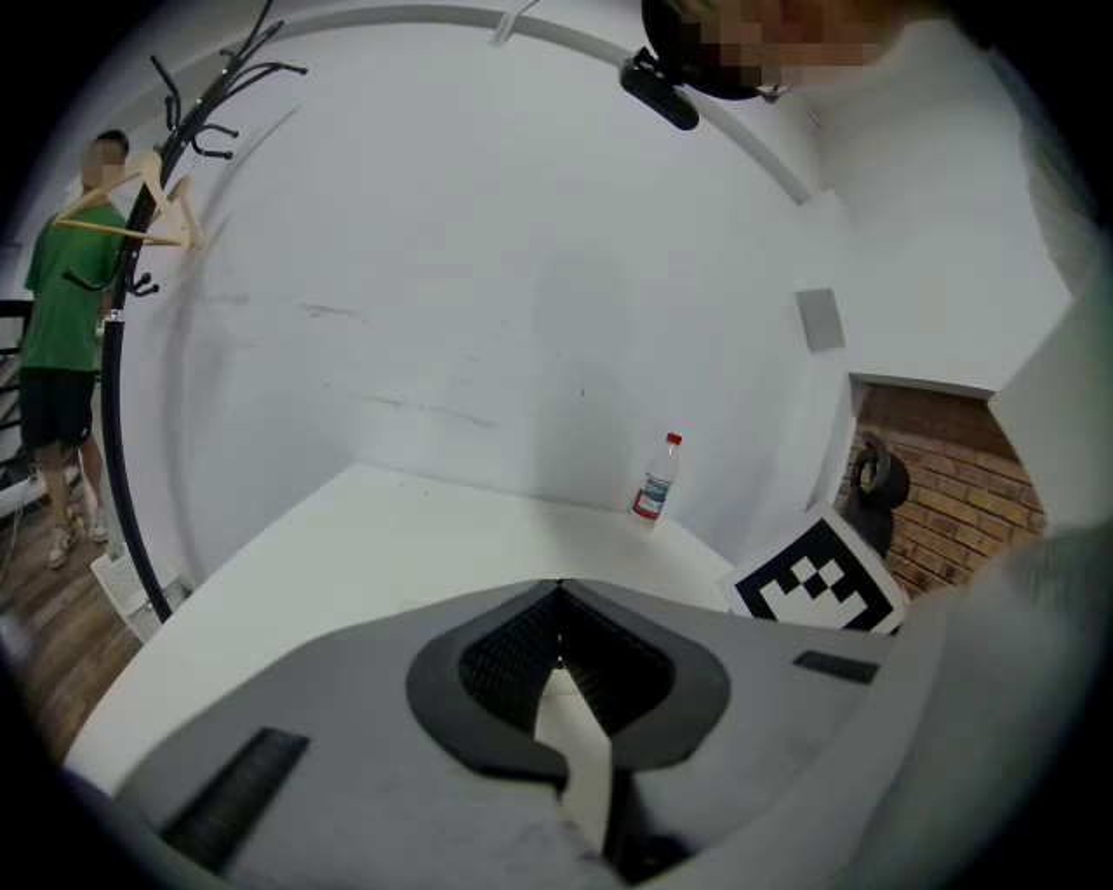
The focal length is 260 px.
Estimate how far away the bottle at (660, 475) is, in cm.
58.1
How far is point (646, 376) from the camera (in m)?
0.612
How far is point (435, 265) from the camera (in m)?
0.449
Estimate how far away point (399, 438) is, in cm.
50.2
